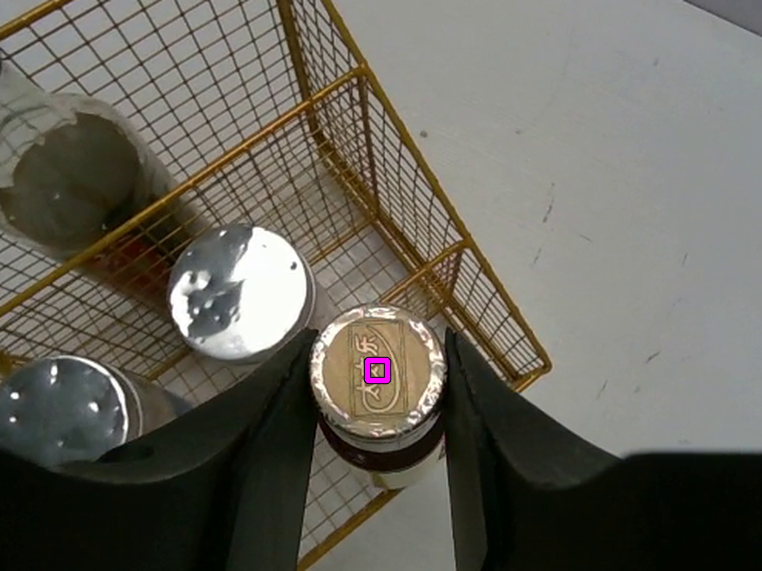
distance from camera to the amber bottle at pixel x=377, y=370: 12.0 cm
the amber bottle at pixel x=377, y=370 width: 2.5 cm
